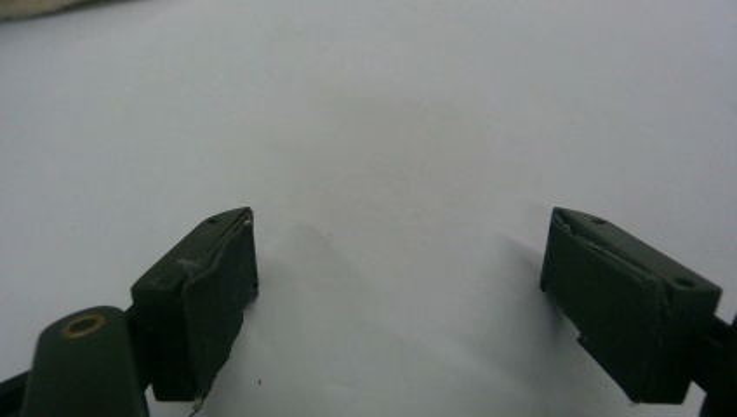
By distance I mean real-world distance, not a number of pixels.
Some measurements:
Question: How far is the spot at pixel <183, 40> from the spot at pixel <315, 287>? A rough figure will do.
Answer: Approximately 5 inches.

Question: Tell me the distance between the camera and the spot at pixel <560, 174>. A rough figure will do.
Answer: Approximately 5 inches.

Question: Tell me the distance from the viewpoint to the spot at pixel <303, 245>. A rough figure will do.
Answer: Approximately 4 inches.

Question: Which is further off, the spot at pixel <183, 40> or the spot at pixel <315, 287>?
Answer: The spot at pixel <183, 40>.

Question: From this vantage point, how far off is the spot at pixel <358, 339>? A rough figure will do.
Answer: Approximately 4 inches.

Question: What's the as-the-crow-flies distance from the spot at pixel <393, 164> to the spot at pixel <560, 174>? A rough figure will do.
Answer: Approximately 2 inches.

